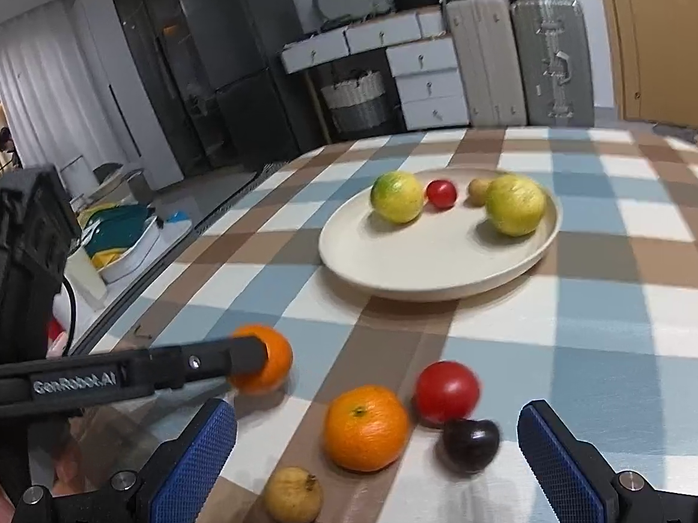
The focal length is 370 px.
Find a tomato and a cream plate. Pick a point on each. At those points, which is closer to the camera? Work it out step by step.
Tomato: pixel (448, 388), depth ≈ 16.6 cm
Cream plate: pixel (451, 253), depth ≈ 28.5 cm
Depths: 16.6 < 28.5
Closer to the camera: tomato
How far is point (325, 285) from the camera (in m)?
0.298
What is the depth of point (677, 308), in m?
0.186
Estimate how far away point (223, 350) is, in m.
0.163
